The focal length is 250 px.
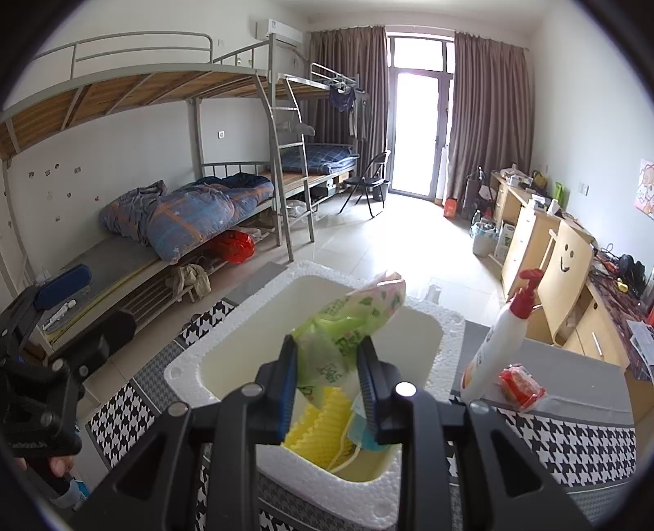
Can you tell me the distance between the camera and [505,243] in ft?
6.193

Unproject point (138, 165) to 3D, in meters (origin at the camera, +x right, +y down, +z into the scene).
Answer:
(-1.609, -0.962, 1.510)

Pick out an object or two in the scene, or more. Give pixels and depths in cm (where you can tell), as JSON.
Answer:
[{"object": "houndstooth cloth", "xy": [572, 441]}, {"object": "yellow ridged sponge", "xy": [315, 429], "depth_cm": 14.6}, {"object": "blue face mask", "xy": [360, 429]}, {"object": "open white foam box", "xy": [450, 327], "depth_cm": 17.9}, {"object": "red packet", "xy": [521, 386], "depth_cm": 25.2}]

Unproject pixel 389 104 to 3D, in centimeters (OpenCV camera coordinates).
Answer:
(85.1, -240.8, 279.1)

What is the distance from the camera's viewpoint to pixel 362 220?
2678 mm

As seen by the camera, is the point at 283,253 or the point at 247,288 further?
the point at 283,253

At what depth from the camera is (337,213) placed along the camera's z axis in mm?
2821

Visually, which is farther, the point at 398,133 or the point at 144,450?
the point at 398,133

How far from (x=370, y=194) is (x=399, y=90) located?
166.8 centimetres

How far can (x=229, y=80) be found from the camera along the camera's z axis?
4.296 ft

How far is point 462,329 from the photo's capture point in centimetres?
17.6

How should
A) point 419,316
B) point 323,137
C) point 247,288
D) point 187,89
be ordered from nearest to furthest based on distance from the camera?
point 419,316 → point 247,288 → point 187,89 → point 323,137

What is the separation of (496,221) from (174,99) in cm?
333.9

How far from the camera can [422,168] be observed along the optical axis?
10.537 feet

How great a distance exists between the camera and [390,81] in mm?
2616

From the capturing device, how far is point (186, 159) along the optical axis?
6.367 feet

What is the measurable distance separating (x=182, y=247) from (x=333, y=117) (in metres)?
3.162

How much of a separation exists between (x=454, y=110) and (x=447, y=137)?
1.380ft
